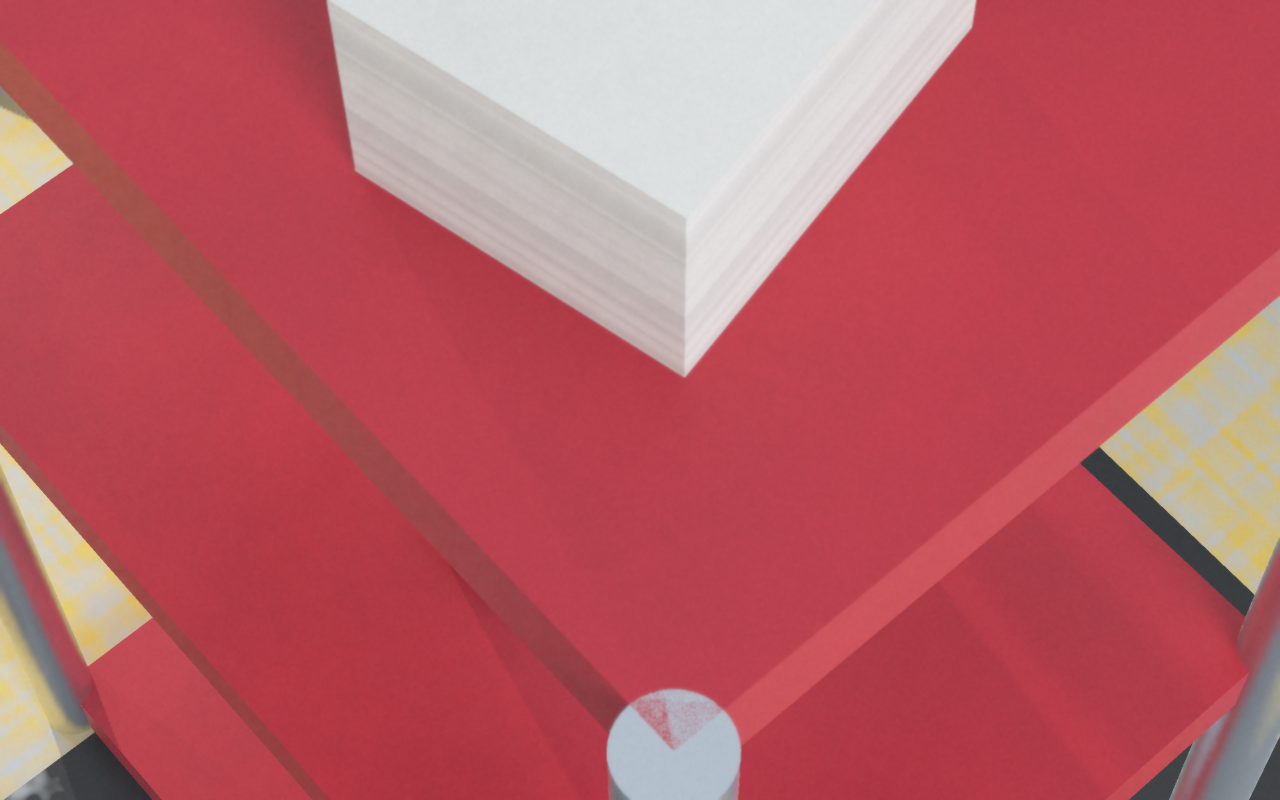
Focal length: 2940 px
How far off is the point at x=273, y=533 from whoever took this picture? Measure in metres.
0.557

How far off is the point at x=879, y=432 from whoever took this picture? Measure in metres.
0.344

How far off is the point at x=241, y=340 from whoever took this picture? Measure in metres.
0.368

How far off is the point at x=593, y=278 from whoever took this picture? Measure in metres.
0.342

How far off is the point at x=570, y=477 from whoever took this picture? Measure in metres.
0.341

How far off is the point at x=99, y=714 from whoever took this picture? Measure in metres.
0.753

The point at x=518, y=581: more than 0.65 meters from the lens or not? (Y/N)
N

